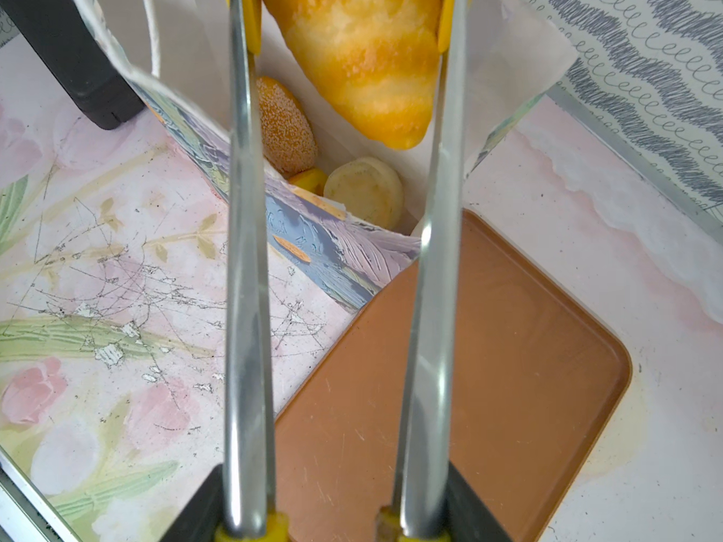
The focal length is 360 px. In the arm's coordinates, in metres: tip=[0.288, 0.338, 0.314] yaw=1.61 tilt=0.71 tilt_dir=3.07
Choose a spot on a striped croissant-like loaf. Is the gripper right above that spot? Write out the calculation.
Striped croissant-like loaf: at (356, 12)
Spot straight below the gripper: (303, 399)
Error right in the picture ≈ 0.005 m
Error up in the picture ≈ 0.115 m
Picture right, in the arm's axes = (cos(yaw), sin(yaw)) = (cos(1.61), sin(1.61)) = (-0.039, 0.999)
Picture up, in the arm's axes = (-sin(yaw), cos(yaw)) = (-0.999, -0.039)
Move = error right · picture right + error up · picture up = 0.005 · (-0.039, 0.999) + 0.115 · (-0.999, -0.039) = (-0.115, 0.001) m
New position = tip + move = (0.288, 0.338) + (-0.115, 0.001) = (0.173, 0.339) m
Length of the move = √((-0.115)² + 0.001²) = 0.115 m
Lined up (within 0.02 m)? 0.115 ≥ 0.02, so no
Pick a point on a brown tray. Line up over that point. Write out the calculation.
Brown tray: at (542, 365)
Spot straight below the gripper: (303, 399)
Error right in the picture ≈ 0.262 m
Error up in the picture ≈ 0.034 m
Picture right, in the arm's axes = (cos(yaw), sin(yaw)) = (cos(1.61), sin(1.61)) = (-0.039, 0.999)
Picture up, in the arm's axes = (-sin(yaw), cos(yaw)) = (-0.999, -0.039)
Move = error right · picture right + error up · picture up = 0.262 · (-0.039, 0.999) + 0.034 · (-0.999, -0.039) = (-0.044, 0.260) m
New position = tip + move = (0.288, 0.338) + (-0.044, 0.260) = (0.244, 0.598) m
Length of the move = √((-0.044)² + 0.260²) = 0.264 m
Lined up to begin with (within 0.02 m)? 0.264 ≥ 0.02, so no
